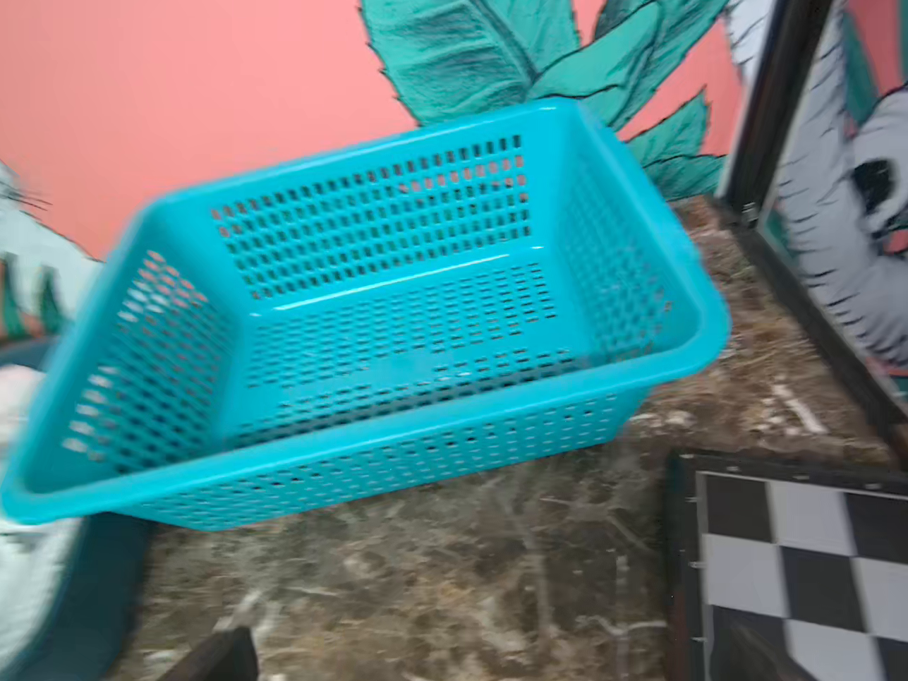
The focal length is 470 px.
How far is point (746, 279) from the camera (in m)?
0.370
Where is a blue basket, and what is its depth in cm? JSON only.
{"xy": [418, 308], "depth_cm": 40.2}
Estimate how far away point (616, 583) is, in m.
0.256
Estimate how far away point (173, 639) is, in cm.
27.2
